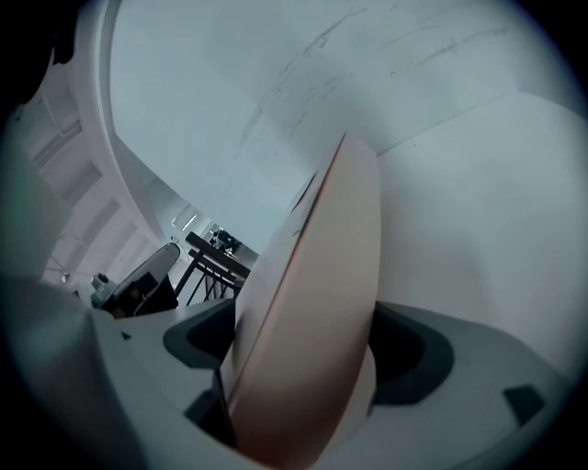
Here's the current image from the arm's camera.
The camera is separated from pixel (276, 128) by 13.2in.
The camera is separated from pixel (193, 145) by 17.3in.
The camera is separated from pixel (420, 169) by 7.7in.
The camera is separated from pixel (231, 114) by 12.7in.
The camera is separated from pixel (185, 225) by 153.5in.
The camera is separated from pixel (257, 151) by 16.1in.
